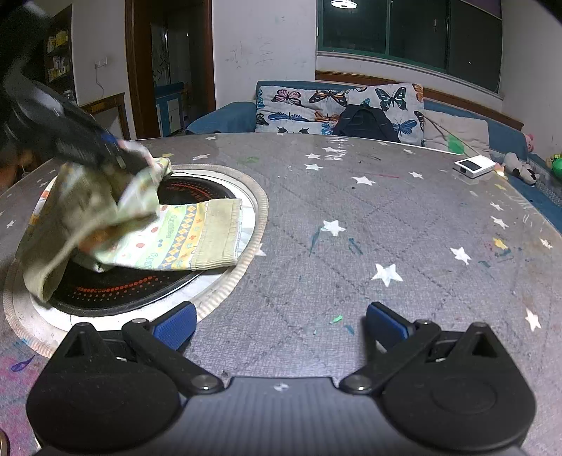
What's the distance from my viewpoint to the surface at (x=333, y=51)? Tell me briefly. Roughly 6.7 ft from the viewpoint.
Give a pixel on the dark backpack, and its distance along the optical axis in feet. (x=365, y=125), 4.6 ft
So how far away from us is the round inset cooktop @ (x=116, y=291) in this picture? Tell me briefly. Looks like 0.6 ft.
Is the distance from the camera to the surface at (x=171, y=46) smaller than the distance from the camera to the surface at (x=210, y=246)? True or false? False
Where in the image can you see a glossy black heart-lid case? There isn't a glossy black heart-lid case in this view.
